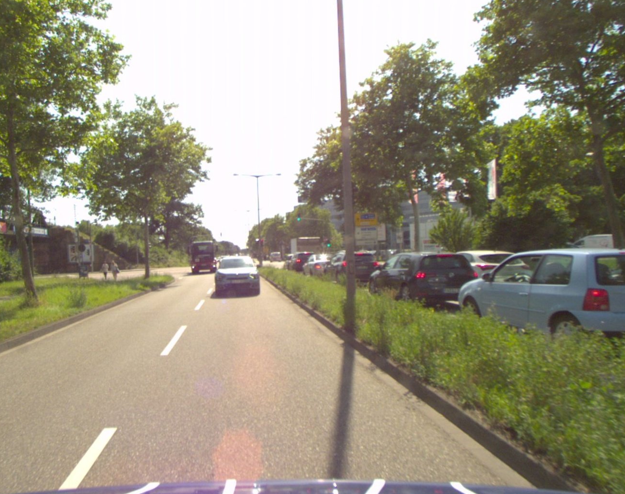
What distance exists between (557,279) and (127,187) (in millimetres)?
24074

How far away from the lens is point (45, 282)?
28.9 metres

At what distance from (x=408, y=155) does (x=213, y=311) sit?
17994 millimetres

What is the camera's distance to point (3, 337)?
7.70m

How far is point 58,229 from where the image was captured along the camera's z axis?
55.4m

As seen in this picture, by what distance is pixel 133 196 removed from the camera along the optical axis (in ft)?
93.6

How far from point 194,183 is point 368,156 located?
12305 millimetres

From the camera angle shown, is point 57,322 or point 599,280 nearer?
point 599,280

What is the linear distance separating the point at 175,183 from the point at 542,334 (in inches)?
960

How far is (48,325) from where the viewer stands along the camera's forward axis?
9.26 metres

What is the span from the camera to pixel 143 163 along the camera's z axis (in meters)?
25.3

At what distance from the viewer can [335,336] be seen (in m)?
8.28

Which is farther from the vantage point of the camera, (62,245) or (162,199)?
(62,245)

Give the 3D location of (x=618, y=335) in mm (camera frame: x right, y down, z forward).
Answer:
(3568, 1075, 6062)

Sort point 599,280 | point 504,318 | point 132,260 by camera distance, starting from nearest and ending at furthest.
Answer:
point 599,280, point 504,318, point 132,260

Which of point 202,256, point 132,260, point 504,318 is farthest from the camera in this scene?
point 132,260

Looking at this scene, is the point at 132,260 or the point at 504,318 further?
the point at 132,260

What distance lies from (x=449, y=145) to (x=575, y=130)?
1603 centimetres

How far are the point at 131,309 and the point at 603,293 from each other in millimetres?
12636

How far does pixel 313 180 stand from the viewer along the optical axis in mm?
42199

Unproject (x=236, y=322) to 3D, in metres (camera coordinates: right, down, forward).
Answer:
(-2.00, 1.88, 10.74)

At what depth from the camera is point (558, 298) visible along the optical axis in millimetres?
6675

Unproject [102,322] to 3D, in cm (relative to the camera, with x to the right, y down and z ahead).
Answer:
(-579, 205, 1104)
